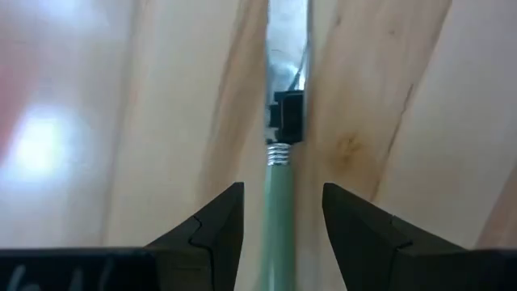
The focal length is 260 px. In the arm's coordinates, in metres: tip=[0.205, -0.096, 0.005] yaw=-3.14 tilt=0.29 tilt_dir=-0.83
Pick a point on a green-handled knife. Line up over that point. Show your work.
Green-handled knife: pixel (279, 202)
Spot straight below the gripper: (288, 184)
Gap right in the image ≈ -0.004 m
Gap up in the image ≈ -0.009 m
Image right, in the arm's axes = (cos(yaw), sin(yaw)) = (cos(-3.14), sin(-3.14)) = (-1.000, -0.002)
Image up, in the arm's axes = (-sin(yaw), cos(yaw)) = (0.002, -1.000)
Move = gap right * image right + gap up * image up = -0.004 * (-1.000, -0.002) + (-0.009) * (0.002, -1.000) = (0.004, 0.009) m
Goal = tip + move = (0.205, -0.096) + (0.004, 0.009) = (0.209, -0.087) m
Distance to move = sqrt(0.004^2 + 0.009^2) = 0.010 m
Lined up already (within 0.02 m)? 0.010 < 0.02, so yes
